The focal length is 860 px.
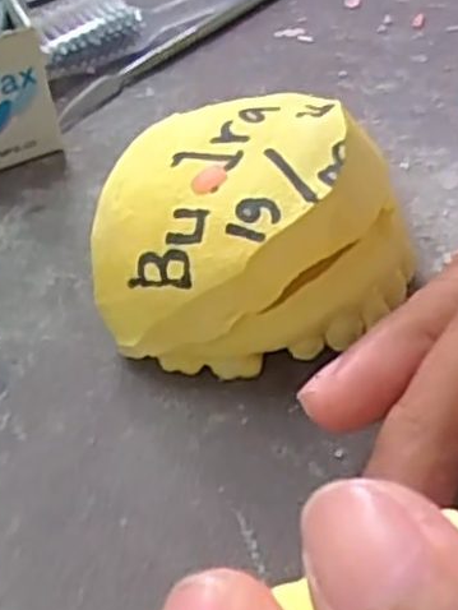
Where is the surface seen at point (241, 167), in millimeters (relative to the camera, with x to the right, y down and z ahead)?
(2, -25, 156)

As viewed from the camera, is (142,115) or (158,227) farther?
(142,115)

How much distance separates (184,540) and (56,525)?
22mm

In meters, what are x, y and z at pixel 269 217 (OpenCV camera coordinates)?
(0.007, -0.015, 0.148)

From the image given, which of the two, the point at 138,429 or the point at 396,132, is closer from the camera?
the point at 138,429

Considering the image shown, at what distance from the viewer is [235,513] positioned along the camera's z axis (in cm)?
14.9

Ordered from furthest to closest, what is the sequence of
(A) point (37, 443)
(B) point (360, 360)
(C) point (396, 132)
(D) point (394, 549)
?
(C) point (396, 132)
(A) point (37, 443)
(B) point (360, 360)
(D) point (394, 549)

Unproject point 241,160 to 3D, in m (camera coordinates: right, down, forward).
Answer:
(0.002, -0.027, 0.157)

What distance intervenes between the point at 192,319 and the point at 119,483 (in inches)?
1.20

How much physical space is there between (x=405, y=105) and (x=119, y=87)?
77 mm

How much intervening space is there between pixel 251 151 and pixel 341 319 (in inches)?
1.39

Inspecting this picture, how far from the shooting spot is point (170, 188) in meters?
0.157

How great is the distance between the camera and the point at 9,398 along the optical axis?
6.55 inches

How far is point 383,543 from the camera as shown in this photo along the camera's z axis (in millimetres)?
68

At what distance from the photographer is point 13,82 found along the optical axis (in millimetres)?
192

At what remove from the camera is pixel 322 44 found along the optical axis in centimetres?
24.0

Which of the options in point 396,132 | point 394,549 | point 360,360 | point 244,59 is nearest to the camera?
point 394,549

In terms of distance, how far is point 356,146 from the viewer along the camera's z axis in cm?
15.9

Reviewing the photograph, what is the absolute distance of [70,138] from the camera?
21.6 centimetres

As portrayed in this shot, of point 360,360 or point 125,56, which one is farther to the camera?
point 125,56

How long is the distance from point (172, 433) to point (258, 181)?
48mm

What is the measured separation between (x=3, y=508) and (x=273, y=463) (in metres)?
0.047

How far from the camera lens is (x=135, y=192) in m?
0.160
